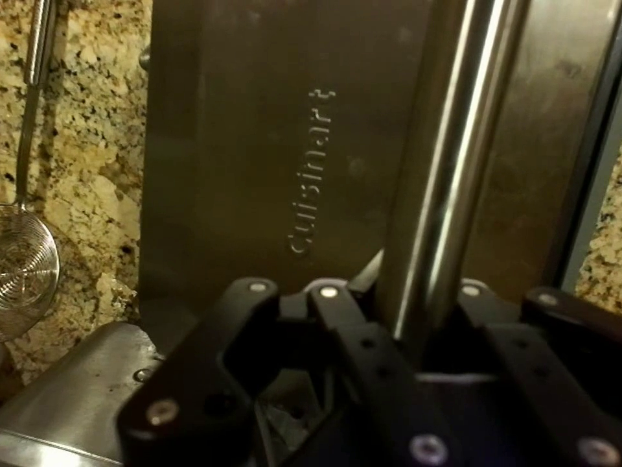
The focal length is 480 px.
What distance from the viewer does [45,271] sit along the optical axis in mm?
514

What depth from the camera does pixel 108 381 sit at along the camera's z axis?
0.406 m

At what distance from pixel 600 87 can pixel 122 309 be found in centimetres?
47.7

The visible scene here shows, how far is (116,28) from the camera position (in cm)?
44.3

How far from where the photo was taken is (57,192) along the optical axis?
19.39 inches

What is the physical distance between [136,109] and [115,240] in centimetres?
13.7

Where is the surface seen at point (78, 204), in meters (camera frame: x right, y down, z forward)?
(-0.241, -0.030, 0.492)

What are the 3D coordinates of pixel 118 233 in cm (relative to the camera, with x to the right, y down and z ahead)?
(-20.0, 0.0, 49.4)

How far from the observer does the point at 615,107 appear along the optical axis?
31.2cm

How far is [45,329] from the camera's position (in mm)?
536

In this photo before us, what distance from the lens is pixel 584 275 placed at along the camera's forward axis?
1.428 ft

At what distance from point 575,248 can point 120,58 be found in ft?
1.386

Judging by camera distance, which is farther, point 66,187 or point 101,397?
point 66,187

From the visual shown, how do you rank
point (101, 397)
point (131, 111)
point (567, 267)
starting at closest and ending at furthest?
1. point (567, 267)
2. point (101, 397)
3. point (131, 111)

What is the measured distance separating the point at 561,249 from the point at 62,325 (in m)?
0.503

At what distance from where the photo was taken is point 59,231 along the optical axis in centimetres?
50.3

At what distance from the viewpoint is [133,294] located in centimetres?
50.8

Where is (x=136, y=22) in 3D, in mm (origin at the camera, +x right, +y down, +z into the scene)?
(-161, -195, 439)

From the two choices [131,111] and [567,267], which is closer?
[567,267]

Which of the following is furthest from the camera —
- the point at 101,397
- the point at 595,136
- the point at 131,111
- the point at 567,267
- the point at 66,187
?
the point at 66,187

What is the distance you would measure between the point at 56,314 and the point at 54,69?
0.858ft

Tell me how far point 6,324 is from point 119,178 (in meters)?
0.218

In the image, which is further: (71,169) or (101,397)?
(71,169)
